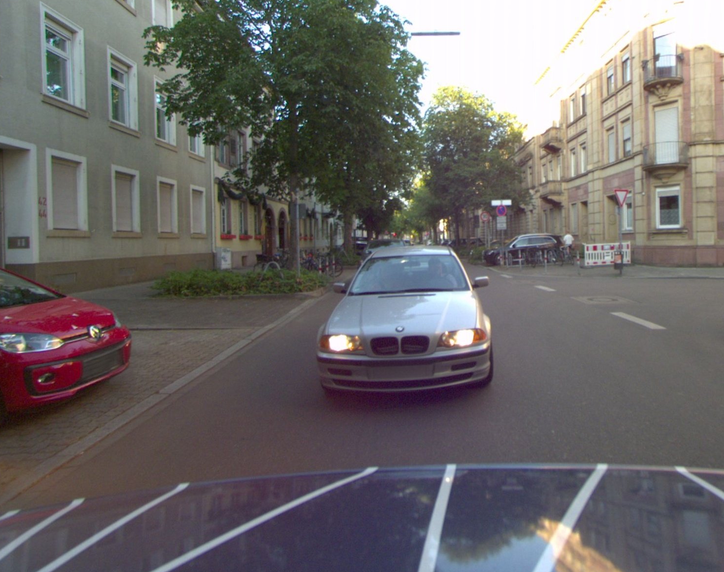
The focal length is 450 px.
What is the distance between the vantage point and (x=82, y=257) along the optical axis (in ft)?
47.4

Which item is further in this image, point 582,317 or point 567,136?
point 567,136

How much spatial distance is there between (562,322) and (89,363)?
6892 millimetres

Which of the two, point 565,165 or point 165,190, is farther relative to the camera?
point 565,165

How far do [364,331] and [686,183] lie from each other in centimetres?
1806

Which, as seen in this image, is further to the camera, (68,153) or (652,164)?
(652,164)

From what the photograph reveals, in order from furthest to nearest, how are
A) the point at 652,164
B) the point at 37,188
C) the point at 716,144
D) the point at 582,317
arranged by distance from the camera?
the point at 652,164, the point at 716,144, the point at 37,188, the point at 582,317

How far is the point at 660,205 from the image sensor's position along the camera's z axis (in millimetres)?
19724

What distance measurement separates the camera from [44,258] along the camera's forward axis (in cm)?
1321

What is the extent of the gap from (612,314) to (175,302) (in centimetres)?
1069

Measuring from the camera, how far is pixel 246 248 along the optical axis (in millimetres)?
26943

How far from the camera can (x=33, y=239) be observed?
12821mm

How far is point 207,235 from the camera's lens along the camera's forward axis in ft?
72.5

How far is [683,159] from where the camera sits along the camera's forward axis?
51.4 feet

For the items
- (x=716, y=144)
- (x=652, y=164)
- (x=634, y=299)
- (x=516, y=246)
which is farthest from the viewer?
(x=516, y=246)

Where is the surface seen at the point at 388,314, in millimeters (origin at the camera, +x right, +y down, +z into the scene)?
(338, 292, 4763)

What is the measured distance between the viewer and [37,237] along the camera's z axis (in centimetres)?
1297

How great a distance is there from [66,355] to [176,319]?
19.7 feet

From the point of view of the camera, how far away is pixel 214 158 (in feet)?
74.2

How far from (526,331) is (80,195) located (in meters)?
13.1

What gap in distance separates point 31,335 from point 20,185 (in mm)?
9833

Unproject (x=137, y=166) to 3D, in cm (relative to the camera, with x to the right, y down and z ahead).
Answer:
(-733, -417, 1679)

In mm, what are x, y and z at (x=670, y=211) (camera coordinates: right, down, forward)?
(15741, -3706, 19712)
